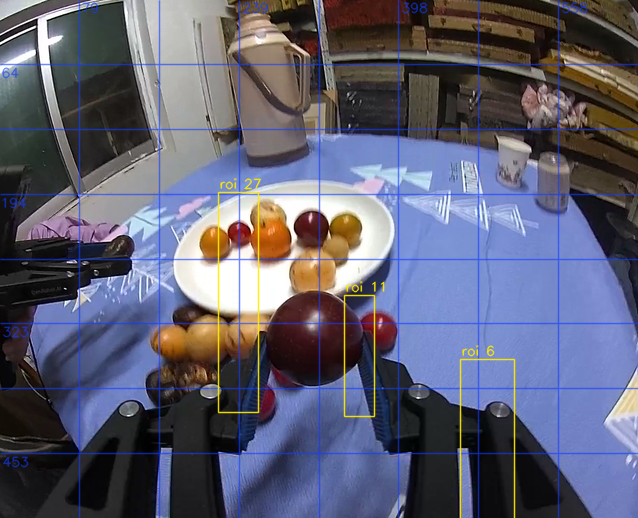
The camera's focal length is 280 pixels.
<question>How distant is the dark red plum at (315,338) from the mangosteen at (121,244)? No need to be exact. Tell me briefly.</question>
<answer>Around 9 inches.</answer>
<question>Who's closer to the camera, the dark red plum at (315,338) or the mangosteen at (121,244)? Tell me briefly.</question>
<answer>Closer: the dark red plum</answer>
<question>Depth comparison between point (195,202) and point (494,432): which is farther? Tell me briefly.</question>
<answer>Probably point (195,202).</answer>
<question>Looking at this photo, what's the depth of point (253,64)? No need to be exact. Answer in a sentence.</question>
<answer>The depth is 19 inches.</answer>
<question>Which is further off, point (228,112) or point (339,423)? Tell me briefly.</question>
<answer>Looks like point (228,112).</answer>
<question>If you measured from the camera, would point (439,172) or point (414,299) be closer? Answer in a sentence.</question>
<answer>Point (414,299) is closer to the camera.</answer>
